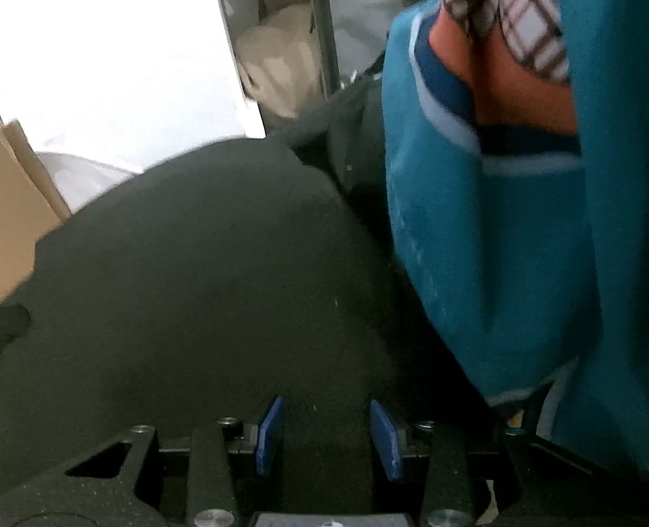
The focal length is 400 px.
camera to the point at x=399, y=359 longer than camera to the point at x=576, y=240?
Yes
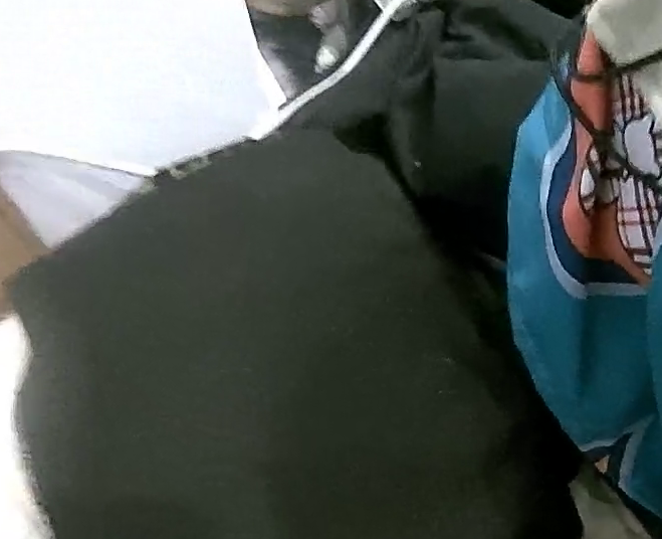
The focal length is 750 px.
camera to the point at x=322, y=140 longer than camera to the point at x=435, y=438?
Yes
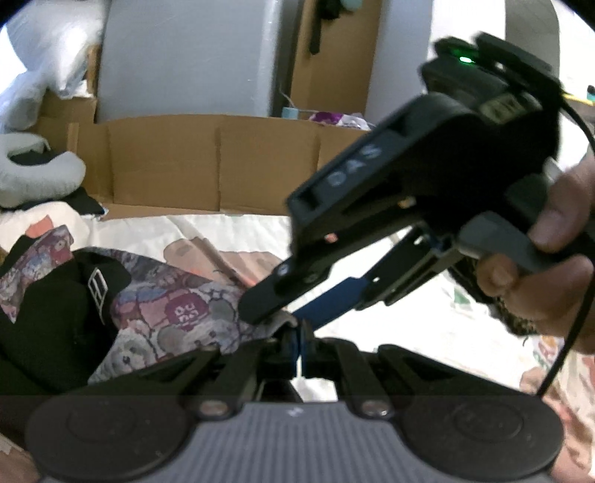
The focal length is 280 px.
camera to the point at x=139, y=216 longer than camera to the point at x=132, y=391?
Yes
